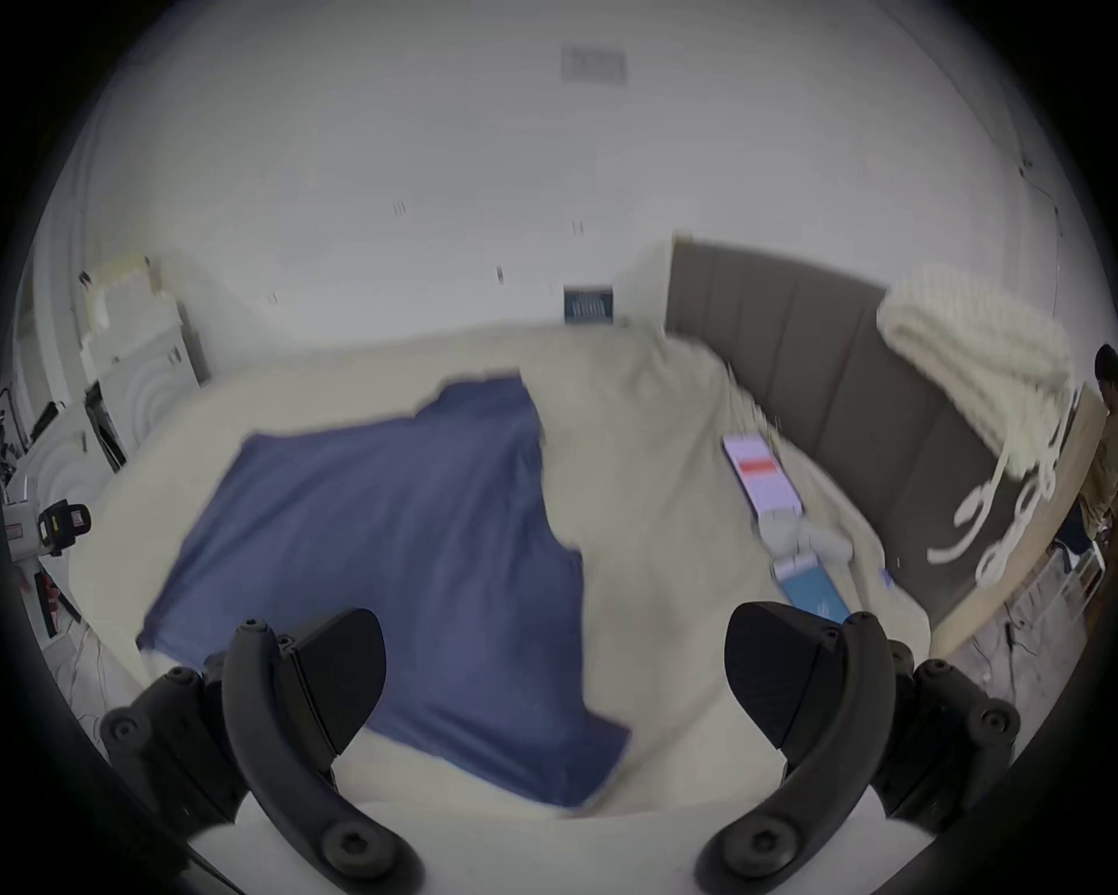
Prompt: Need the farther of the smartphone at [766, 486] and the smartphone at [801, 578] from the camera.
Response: The smartphone at [766, 486].

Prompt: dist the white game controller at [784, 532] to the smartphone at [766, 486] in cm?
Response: About 10.1cm.

